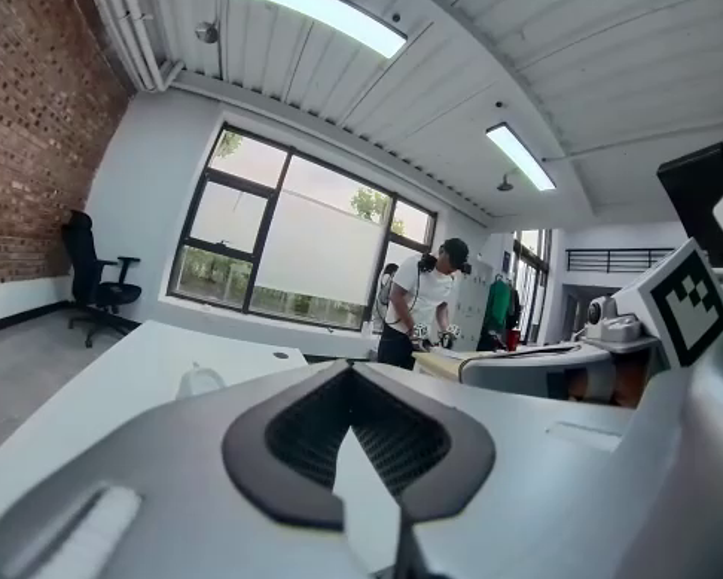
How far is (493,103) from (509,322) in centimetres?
395.7

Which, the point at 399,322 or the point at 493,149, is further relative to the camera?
the point at 493,149

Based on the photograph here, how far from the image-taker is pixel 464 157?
7.873 feet

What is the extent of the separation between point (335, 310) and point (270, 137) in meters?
2.44

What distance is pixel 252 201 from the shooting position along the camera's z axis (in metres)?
2.35

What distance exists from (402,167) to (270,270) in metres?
2.25

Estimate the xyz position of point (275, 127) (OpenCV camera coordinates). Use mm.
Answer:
(-978, -1852, 2066)

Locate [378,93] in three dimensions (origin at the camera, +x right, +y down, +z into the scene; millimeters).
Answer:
(196, -1850, 1656)

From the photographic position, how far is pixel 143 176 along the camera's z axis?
150.0 cm

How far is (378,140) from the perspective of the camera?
8.084 ft

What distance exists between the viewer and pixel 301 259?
9.086 feet

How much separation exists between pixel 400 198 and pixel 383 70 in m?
2.07

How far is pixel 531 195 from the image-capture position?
9.152ft

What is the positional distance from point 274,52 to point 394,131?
1551mm

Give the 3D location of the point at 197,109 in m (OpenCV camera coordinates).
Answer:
(-1.806, -1.927, 1.611)

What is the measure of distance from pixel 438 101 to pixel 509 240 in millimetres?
4002

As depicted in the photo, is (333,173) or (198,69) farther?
(333,173)

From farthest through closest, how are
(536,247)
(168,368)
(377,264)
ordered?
1. (536,247)
2. (377,264)
3. (168,368)

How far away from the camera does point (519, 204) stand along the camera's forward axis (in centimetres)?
318.1

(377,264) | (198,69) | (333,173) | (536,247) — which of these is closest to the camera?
(198,69)

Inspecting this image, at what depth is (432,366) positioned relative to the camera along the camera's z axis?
1.23 meters

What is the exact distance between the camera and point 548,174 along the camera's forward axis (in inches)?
69.50

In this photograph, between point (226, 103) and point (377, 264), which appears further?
point (377, 264)
